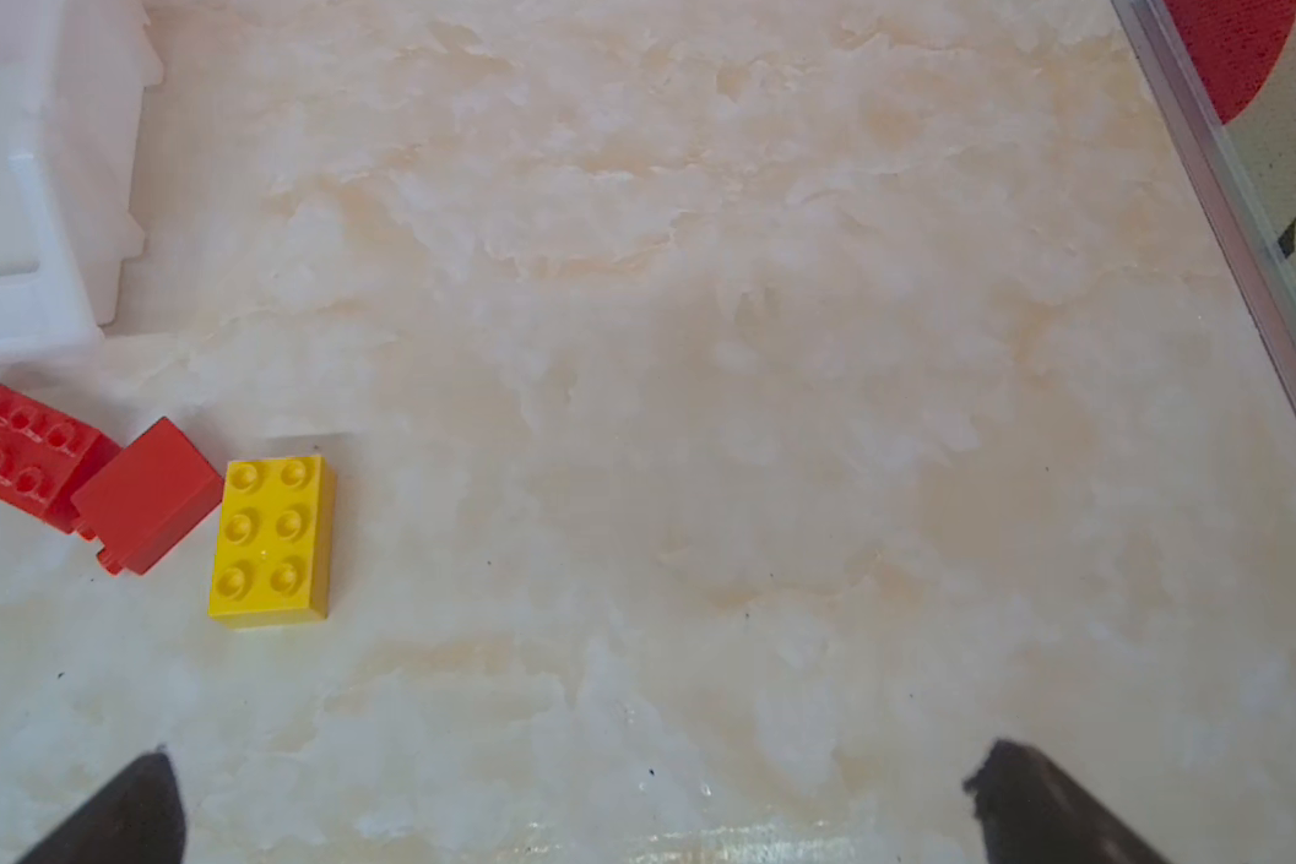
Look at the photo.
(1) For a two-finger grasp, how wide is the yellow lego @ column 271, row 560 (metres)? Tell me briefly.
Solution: The yellow lego @ column 271, row 560 is approximately 0.035 m in width.
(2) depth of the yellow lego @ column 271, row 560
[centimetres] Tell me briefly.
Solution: The yellow lego @ column 271, row 560 is at a depth of 26.5 cm.
